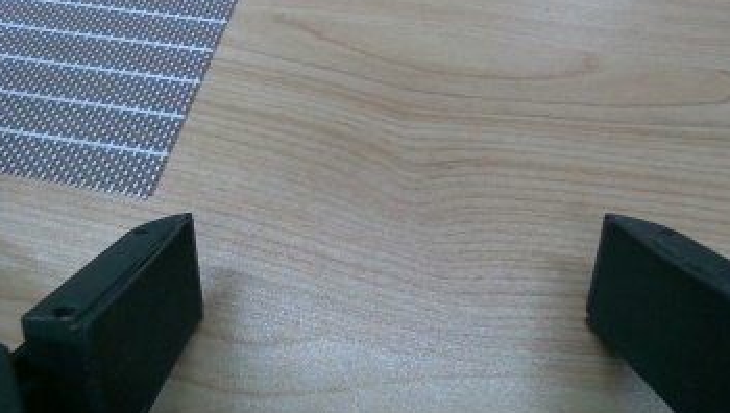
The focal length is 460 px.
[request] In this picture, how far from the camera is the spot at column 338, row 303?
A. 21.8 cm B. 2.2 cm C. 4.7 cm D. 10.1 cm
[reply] D
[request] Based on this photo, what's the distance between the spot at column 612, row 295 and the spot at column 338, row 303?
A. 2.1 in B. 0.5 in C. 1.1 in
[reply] A
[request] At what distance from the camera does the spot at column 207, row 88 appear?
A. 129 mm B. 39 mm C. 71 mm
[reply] A
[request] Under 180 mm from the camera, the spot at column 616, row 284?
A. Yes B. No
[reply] A
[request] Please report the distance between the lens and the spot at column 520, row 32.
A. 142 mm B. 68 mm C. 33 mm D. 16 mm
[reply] A
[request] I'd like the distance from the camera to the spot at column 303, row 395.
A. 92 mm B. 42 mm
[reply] A
